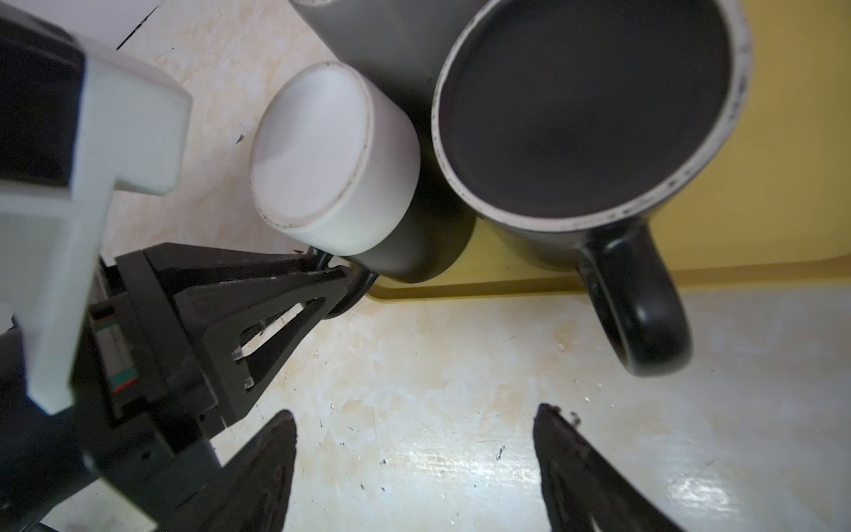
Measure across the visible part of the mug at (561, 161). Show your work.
True size ≈ 6.8 cm
Edge pixels: (432, 134), (682, 186)
Size in the image = sqrt((682 - 432)^2 + (186 - 134)^2) = 255 px
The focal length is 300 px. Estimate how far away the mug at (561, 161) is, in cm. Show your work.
Depth = focal length * true size / size in the image = 300 * 6.8 / 255 = 8.0 cm
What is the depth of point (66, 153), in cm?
6.8
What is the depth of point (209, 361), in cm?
11.3
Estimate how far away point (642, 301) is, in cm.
8.1
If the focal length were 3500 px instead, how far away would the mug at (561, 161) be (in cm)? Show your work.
Depth = focal length * true size / size in the image = 3500 * 6.8 / 255 = 93.3 cm
